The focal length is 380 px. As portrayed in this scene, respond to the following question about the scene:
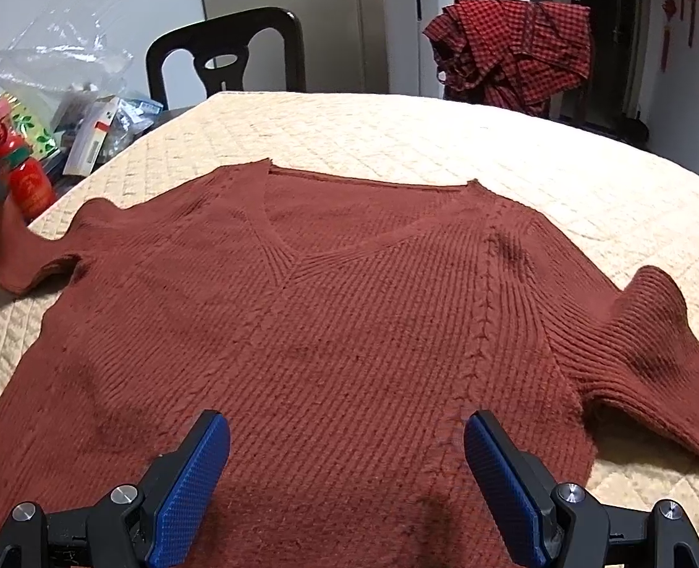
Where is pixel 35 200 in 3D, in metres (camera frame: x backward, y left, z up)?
(-0.369, 0.417, 0.124)

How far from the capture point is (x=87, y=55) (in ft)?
1.24

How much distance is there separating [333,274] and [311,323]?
0.04m

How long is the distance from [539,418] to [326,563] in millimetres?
104

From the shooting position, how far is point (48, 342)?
0.636 feet

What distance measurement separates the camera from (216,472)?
0.10 metres

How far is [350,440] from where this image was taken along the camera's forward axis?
0.14 m

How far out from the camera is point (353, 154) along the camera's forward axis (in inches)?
14.75

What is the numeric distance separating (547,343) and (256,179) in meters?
0.27

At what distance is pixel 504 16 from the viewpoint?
2.552 ft

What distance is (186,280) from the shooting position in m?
0.23

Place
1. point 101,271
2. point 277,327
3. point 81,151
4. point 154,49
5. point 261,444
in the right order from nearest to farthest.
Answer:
point 261,444
point 277,327
point 101,271
point 81,151
point 154,49

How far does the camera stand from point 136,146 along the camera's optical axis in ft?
1.64

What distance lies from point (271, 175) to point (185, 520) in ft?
1.00

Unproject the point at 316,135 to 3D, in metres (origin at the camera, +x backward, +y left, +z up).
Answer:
(-0.426, 0.038, 0.177)

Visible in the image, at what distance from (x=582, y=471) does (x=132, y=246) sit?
32.2cm

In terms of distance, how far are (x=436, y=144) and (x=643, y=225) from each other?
0.753ft

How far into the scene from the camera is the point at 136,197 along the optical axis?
361mm

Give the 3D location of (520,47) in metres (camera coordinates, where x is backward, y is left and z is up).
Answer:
(-0.799, -0.455, 0.646)

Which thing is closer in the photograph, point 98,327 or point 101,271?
point 98,327

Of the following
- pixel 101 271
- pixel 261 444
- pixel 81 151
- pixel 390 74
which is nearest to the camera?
pixel 261 444

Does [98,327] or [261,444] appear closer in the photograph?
[261,444]

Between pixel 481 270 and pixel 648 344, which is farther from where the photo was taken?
pixel 481 270
